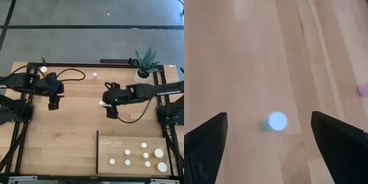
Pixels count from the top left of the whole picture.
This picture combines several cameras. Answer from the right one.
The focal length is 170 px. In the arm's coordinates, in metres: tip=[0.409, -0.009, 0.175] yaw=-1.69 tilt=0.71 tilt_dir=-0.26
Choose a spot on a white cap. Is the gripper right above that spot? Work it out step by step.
White cap: at (275, 121)
Spot straight below the gripper: (249, 138)
Offset right in the picture ≈ 0.031 m
Offset up in the picture ≈ 0.019 m
Picture right, in the arm's axes = (cos(yaw), sin(yaw)) = (cos(-1.69), sin(-1.69)) = (-0.119, -0.993)
Picture up, in the arm's axes = (-sin(yaw), cos(yaw)) = (0.993, -0.119)
Move = offset right × picture right + offset up × picture up = 0.031 × (-0.119, -0.993) + 0.019 × (0.993, -0.119) = (0.015, -0.033) m
Goal = tip + move = (0.409, -0.009) + (0.015, -0.033) = (0.424, -0.042) m
Length of the move = √(0.015² + (-0.033)²) = 0.036 m
Lined up (within 0.02 m)? 0.036 ≥ 0.02, so no
